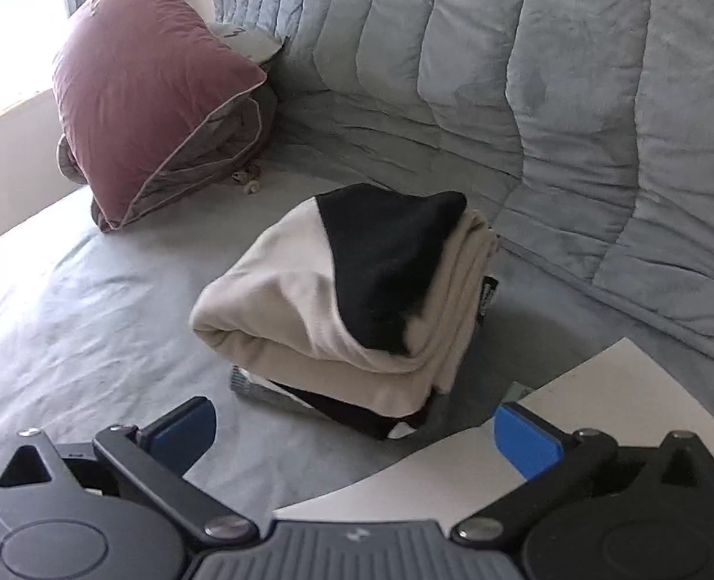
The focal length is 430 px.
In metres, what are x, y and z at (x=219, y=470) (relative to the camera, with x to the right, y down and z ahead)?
(-0.109, 0.143, 0.310)

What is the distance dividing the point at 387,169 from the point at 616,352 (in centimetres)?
41.3

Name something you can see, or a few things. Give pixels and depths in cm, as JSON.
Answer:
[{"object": "quilted grey headboard", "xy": [584, 89], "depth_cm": 29.6}, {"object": "folded beige-and-black garment", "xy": [352, 297], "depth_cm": 22.9}, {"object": "mauve pillow", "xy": [149, 83], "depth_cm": 58.7}]

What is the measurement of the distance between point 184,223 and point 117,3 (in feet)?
1.677

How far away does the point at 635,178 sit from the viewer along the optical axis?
307 millimetres

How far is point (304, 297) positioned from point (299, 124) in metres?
0.671

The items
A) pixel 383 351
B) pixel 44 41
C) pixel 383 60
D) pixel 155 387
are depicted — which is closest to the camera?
pixel 383 351

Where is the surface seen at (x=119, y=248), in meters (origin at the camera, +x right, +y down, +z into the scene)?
(-0.442, -0.079, 0.718)

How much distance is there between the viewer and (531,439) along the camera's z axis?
104 millimetres

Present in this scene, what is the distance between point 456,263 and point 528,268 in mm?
182

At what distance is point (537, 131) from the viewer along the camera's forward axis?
364 millimetres

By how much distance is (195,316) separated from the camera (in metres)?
0.294

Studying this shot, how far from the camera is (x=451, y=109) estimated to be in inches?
17.66

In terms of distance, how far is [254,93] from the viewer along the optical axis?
82.8 cm

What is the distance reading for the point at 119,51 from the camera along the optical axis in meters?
0.601

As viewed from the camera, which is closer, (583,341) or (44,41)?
(583,341)

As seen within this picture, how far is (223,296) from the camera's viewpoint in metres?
0.281

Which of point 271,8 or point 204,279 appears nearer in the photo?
point 204,279
